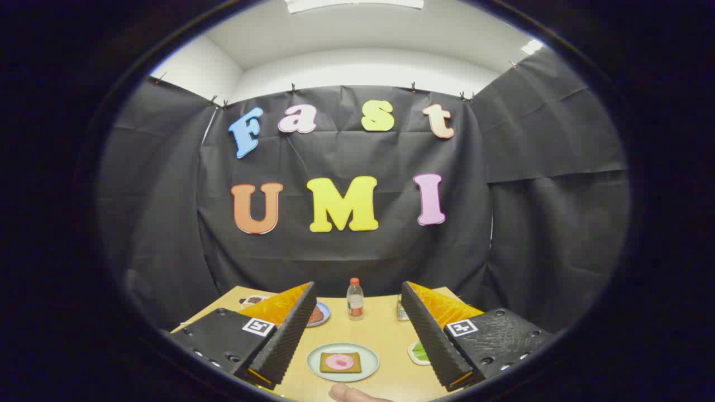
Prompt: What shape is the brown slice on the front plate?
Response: The brown slice is roughly rectangular.

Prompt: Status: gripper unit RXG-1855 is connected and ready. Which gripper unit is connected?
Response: The connected gripper unit is RXG-1855.

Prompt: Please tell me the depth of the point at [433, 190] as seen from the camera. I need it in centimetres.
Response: I'd say 90.7 centimeters.

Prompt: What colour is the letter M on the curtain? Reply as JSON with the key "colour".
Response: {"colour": "yellow"}

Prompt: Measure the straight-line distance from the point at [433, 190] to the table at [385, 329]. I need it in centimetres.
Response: 79.1 centimeters

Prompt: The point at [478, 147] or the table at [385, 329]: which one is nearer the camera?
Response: Should be the table at [385, 329].

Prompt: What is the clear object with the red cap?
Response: a bottle

